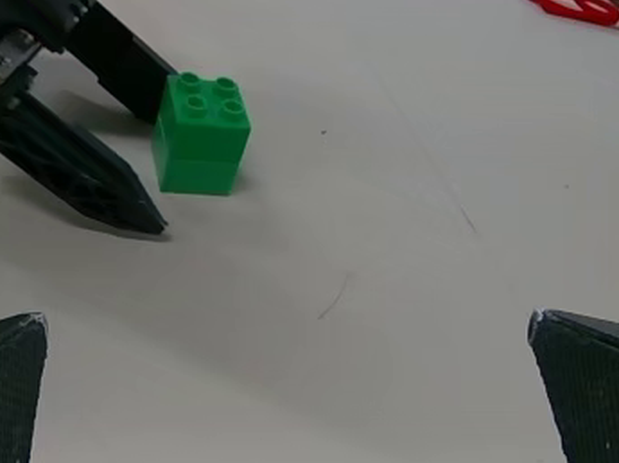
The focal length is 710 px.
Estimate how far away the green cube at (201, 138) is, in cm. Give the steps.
True span ≈ 4.6 cm
Edges: (195, 193), (208, 81)
Span in the image = √((208 - 195)² + (193 - 81)²) = 113 px
Distance = focal length · true span / span in the image = 710 · 4.6 / 113 = 28.9 cm
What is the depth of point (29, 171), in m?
0.262
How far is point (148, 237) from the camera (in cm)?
27.1
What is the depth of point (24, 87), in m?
0.256
